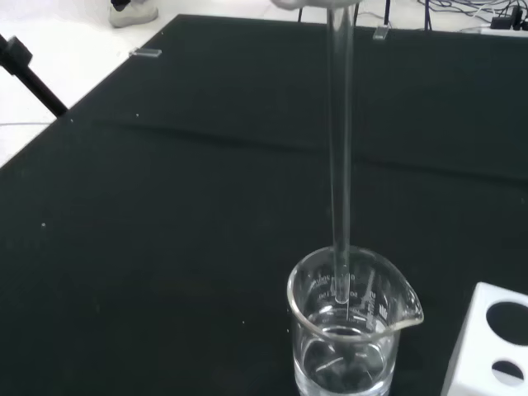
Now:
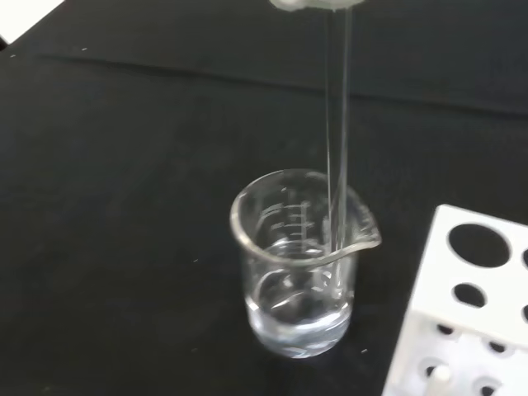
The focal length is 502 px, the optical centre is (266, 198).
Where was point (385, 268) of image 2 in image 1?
[424, 335]
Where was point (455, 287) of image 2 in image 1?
[495, 363]
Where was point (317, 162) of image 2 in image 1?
[355, 227]
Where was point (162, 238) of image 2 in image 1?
[211, 299]
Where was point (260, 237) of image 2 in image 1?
[308, 305]
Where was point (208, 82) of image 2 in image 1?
[251, 148]
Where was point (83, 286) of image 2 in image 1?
[141, 345]
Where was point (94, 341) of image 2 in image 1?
out of view
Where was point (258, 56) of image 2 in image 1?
[297, 123]
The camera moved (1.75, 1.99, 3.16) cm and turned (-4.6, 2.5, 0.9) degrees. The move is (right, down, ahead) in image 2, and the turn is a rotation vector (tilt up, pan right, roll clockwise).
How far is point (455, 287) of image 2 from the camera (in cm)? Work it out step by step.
Same point in image 1: (495, 363)
Lens distortion: small
Corrected for the turn = (495, 363) rotated by (4.6, -2.5, -0.9) degrees = (466, 314)
Shift in y = 314 - 287 = 27 px
Pixels from centre = 314 - 198 = 116 px
Depth = (focal length × move down - pixels from centre × move ahead) / shift = (502 × 1.99 - 116 × 3.16) / 27 = (998.98 - 366.56) / 27 = 632.42 / 27 = 23.4 cm
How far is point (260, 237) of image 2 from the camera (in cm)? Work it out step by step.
Same point in image 1: (308, 305)
Lens distortion: small
Corrected for the turn = (308, 305) rotated by (4.6, -2.5, -0.9) degrees = (287, 263)
Shift in x = 287 - 260 = 27 px
Pixels from centre = 287 - 266 = 21 px
Depth = (focal length × move right - pixels from centre × move ahead) / shift = (502 × 1.75 - 21 × 3.16) / 27 = (878.5 - 66.36) / 27 = 812.14 / 27 = 30.1 cm
